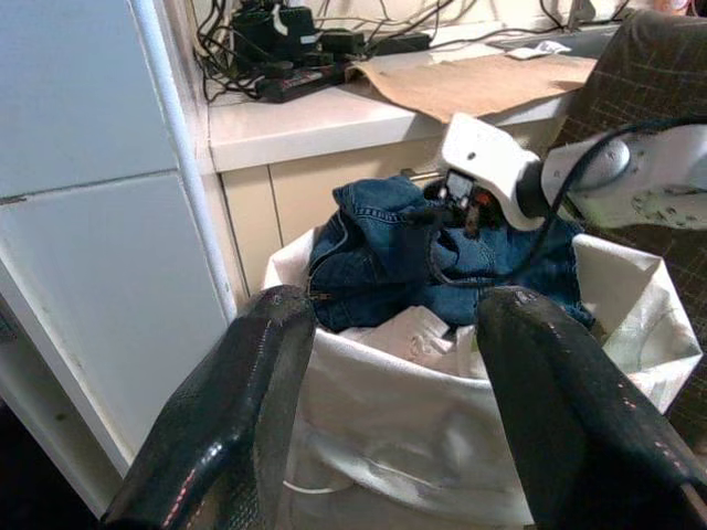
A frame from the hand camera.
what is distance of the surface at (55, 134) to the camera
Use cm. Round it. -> 26 centimeters
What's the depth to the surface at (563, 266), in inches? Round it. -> 20 inches
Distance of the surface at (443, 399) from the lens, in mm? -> 300 millimeters
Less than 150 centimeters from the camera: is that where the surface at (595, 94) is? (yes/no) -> yes
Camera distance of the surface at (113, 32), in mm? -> 242 millimeters
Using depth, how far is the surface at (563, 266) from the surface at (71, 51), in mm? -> 480 millimeters
